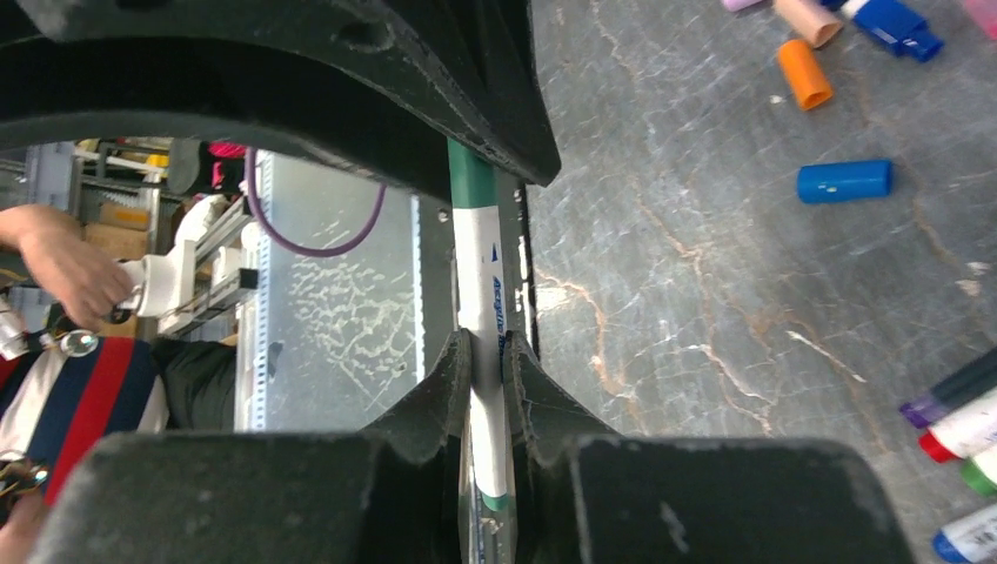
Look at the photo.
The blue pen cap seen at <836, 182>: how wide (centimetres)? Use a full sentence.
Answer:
The blue pen cap seen at <836, 182> measures 1.5 centimetres across.
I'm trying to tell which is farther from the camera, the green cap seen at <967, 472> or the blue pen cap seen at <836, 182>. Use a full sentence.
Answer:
Out of the green cap seen at <967, 472> and the blue pen cap seen at <836, 182>, the one further from the camera is the blue pen cap.
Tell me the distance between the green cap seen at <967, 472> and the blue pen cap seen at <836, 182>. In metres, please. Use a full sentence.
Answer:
The Euclidean distance from the green cap seen at <967, 472> to the blue pen cap seen at <836, 182> measures 0.112 metres.
